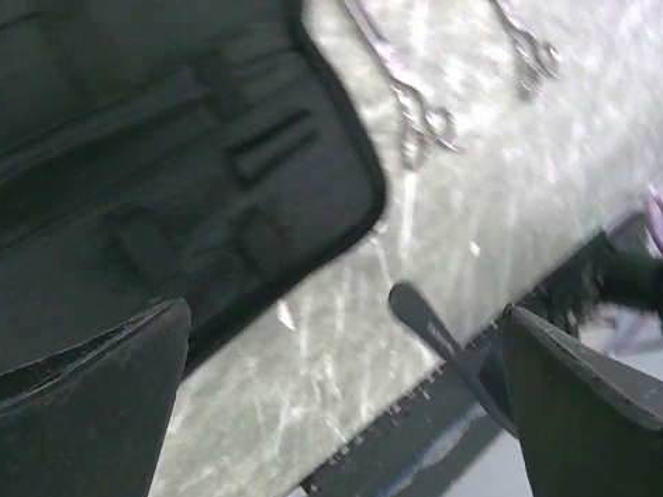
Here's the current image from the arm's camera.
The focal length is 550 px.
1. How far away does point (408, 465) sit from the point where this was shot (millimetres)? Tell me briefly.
Point (408, 465) sits 430 millimetres from the camera.
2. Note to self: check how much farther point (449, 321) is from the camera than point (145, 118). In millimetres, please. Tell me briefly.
The front-to-back separation from point (145, 118) back to point (449, 321) is 178 millimetres.
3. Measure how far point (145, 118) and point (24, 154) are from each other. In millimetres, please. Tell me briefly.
The actual distance between point (145, 118) and point (24, 154) is close to 52 millimetres.
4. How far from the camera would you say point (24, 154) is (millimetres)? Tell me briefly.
The camera sees point (24, 154) at a depth of 228 millimetres.
